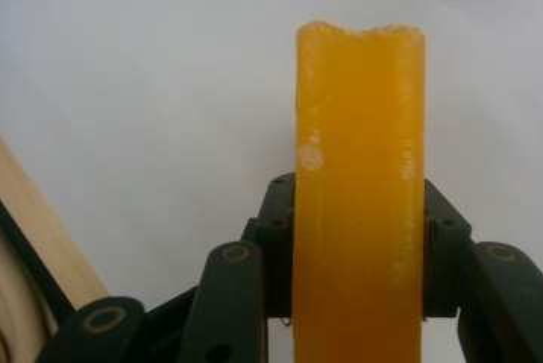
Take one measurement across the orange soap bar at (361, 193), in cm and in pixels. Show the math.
Real size: about 2.8 cm
Edges: (297, 192), (423, 194)
Apparent size = sqrt((423 - 297)^2 + (194 - 192)^2) = 126 px
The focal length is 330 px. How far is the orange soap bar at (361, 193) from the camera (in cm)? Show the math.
Distance = focal length * real size / apparent size = 330 * 2.8 / 126 = 7.3 cm
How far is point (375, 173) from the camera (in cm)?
7.1
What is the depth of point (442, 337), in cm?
17.1
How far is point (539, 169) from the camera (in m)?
0.177
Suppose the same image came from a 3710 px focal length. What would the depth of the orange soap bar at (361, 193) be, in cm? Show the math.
Distance = focal length * real size / apparent size = 3710 * 2.8 / 126 = 82.4 cm
